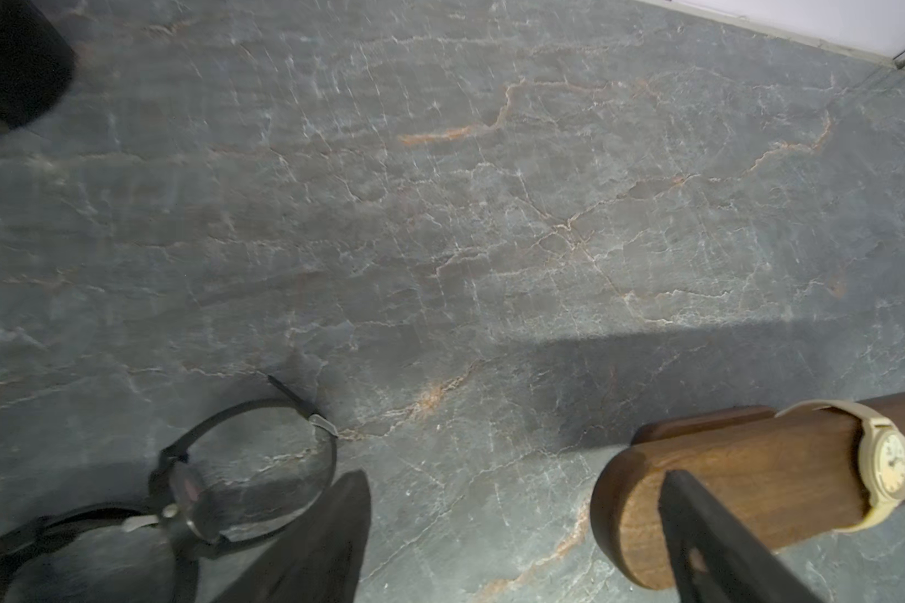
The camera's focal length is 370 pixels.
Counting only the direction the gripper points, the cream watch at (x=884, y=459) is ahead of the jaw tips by 6.4cm.
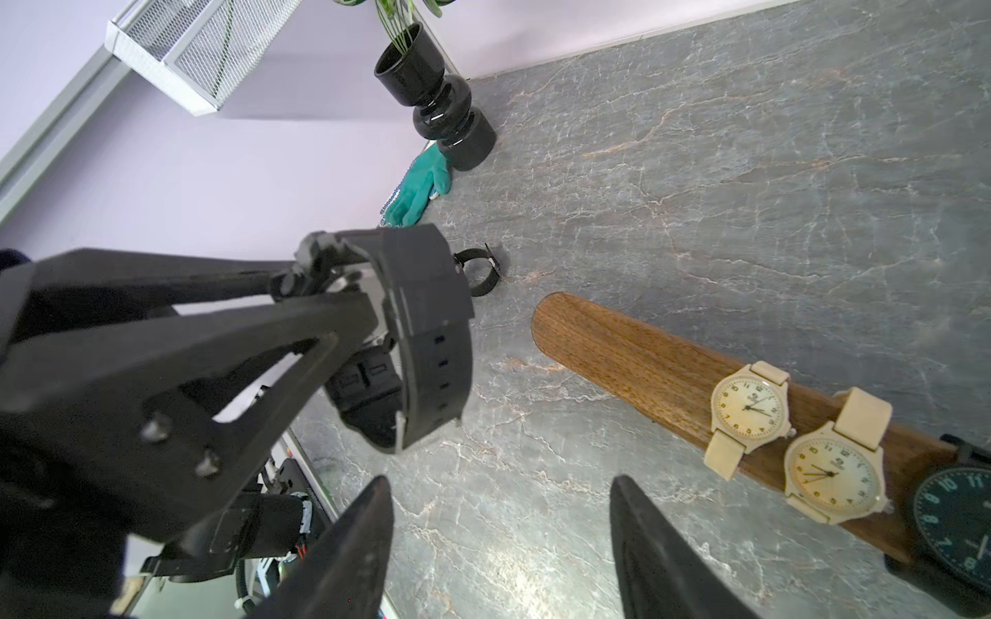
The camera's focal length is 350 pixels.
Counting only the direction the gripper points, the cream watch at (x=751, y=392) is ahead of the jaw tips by 7.5cm.
